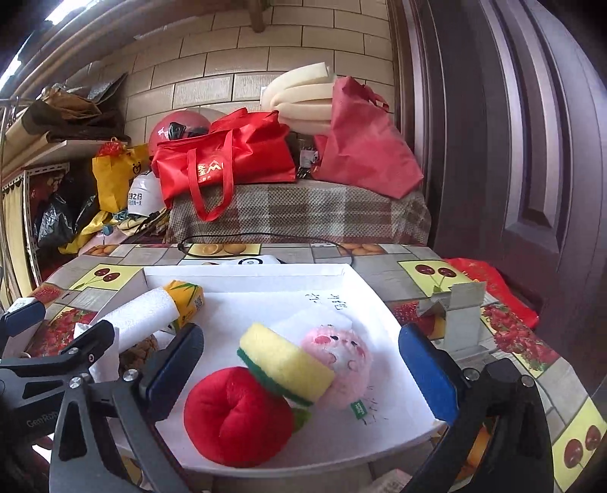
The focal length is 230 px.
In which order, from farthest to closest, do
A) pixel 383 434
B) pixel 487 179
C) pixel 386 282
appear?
1. pixel 487 179
2. pixel 386 282
3. pixel 383 434

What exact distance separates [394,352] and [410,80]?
2.778 feet

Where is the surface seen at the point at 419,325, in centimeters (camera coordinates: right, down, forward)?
(14.9, 8.6, 25.8)

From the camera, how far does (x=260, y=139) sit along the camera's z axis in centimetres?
53.2

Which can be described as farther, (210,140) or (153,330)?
(210,140)

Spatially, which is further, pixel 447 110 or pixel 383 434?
pixel 447 110

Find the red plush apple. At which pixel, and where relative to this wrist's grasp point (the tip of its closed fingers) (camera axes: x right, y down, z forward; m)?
[236, 415], offset (-0.036, 0.051, -0.026)

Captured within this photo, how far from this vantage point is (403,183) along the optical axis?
0.512m

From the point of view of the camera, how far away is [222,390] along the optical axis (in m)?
0.117

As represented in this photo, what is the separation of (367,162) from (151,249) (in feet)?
1.808

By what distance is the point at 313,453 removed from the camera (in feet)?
0.390

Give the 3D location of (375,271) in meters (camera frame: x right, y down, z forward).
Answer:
(0.129, 0.025, 0.389)

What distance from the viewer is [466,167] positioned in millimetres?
520

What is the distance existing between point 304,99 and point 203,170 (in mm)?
345

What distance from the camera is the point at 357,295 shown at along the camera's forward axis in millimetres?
284

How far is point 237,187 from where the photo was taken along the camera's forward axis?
22.33 inches

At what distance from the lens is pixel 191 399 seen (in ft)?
0.362

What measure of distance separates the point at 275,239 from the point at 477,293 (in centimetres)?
49.4

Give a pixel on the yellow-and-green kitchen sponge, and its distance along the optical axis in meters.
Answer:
[284, 366], 0.113 meters
